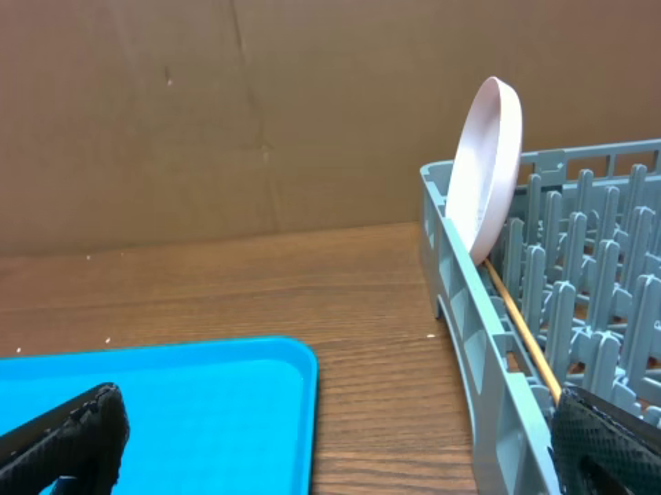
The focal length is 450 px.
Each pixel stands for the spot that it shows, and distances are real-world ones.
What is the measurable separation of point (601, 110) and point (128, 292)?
628 millimetres

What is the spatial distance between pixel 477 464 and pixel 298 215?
434 mm

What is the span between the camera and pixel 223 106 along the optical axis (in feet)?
1.890

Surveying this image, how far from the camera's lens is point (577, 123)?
1.819 feet

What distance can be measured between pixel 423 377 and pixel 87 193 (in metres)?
0.552

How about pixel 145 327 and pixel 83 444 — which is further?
pixel 145 327

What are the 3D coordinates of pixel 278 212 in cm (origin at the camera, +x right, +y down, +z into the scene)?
(-7.3, -5.0, 63.9)

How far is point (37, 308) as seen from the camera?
54.8 centimetres

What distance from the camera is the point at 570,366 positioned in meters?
0.335

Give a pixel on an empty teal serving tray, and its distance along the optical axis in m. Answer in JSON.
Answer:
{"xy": [211, 420], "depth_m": 0.340}

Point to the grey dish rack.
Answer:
(466,316)

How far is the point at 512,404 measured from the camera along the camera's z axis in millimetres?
205

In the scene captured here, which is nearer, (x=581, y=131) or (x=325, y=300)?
(x=325, y=300)

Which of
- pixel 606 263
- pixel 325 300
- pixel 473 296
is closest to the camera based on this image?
pixel 473 296

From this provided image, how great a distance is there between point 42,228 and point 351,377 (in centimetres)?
57.9

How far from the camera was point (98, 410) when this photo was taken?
8.6cm

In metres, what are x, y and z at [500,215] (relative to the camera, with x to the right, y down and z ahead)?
(0.133, -0.025, 0.347)

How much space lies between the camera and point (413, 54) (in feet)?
1.747

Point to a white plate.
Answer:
[486, 165]

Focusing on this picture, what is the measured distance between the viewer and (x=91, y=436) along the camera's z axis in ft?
0.273
